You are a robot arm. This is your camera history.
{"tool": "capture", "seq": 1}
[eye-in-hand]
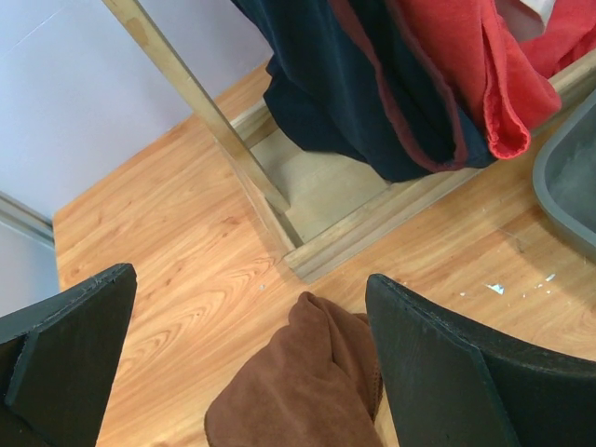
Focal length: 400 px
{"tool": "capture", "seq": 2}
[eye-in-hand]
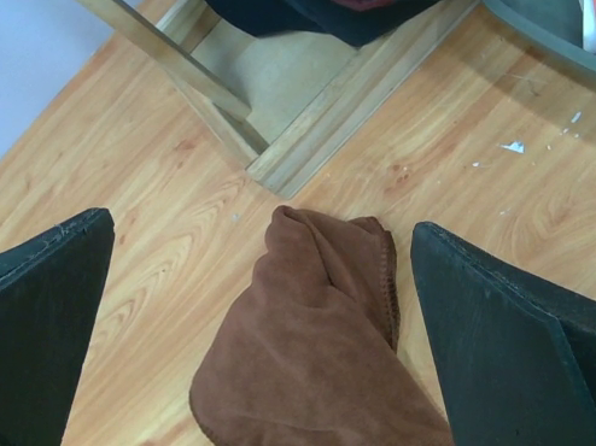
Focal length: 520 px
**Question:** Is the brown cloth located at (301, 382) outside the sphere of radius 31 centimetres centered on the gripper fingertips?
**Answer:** no

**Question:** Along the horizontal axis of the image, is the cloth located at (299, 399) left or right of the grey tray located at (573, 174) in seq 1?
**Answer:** left

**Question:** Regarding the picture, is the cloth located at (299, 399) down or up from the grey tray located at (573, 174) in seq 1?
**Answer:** down

